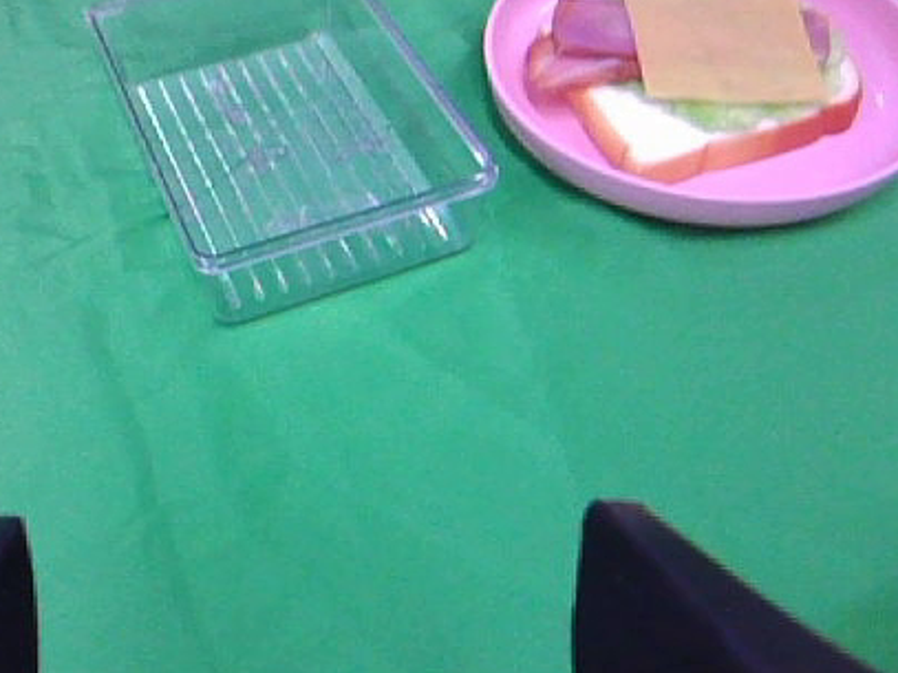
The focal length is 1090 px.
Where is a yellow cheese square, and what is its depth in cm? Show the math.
Position in the image: (715, 38)
Edges: (635, 45), (807, 33)
Size in pixels = sqrt((807 - 635)^2 + (45 - 33)^2) = 172 px
True size: about 8.1 cm
Depth = focal length * true size / size in pixels = 1090 * 8.1 / 172 = 51.3 cm
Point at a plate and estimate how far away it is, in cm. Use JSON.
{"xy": [819, 179], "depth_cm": 49.9}
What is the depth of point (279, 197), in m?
0.51
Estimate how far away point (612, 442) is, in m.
0.42
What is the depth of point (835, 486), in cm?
40.7
